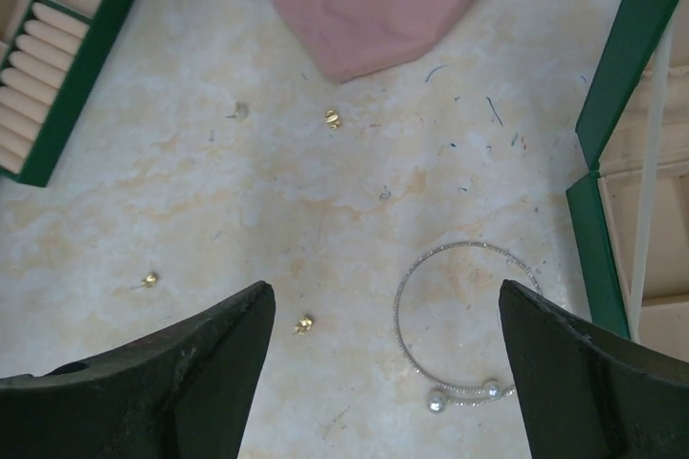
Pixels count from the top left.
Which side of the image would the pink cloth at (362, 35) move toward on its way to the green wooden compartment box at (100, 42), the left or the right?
left
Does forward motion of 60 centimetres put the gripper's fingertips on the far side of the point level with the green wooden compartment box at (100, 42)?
Yes.
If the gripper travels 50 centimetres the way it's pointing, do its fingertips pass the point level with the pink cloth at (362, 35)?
Yes.
